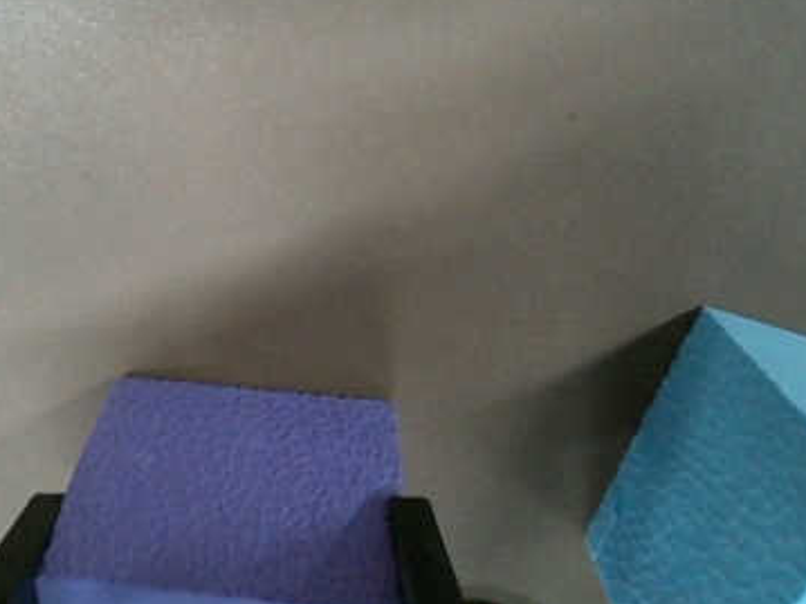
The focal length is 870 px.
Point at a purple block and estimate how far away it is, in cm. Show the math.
Pixel: (209, 490)
Edge pixels: (74, 477), (385, 507)
Apparent size = √((385 - 74)² + (507 - 477)²) = 312 px
Actual size ≈ 5.4 cm
Distance from the camera = focal length × actual size / apparent size = 870 × 5.4 / 312 = 15.1 cm
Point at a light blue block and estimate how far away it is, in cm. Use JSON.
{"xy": [798, 513], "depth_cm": 12.9}
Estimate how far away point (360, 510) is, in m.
0.149
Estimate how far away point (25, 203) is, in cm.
17.3
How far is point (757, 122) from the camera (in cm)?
16.0
